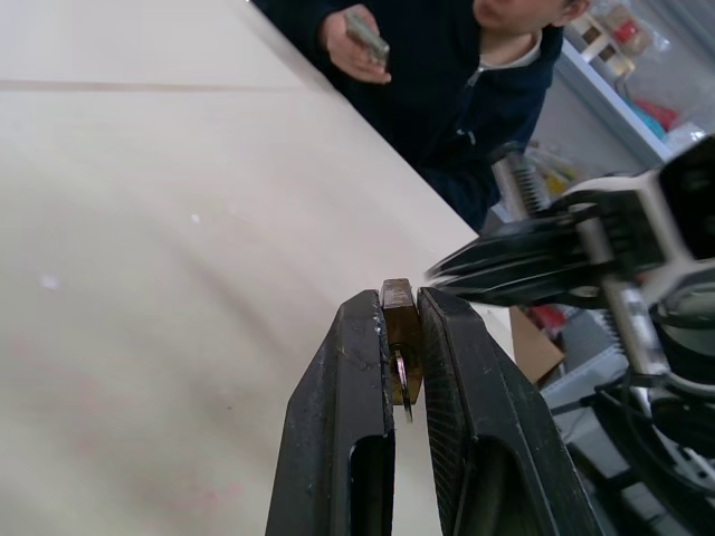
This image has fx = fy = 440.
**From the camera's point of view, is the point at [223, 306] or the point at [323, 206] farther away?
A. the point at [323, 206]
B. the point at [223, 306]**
A

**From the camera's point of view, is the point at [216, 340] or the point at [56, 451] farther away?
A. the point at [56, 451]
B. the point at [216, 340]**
B

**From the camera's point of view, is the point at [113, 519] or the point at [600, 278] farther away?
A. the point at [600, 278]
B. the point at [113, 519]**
A

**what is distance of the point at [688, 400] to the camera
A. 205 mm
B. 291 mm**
B

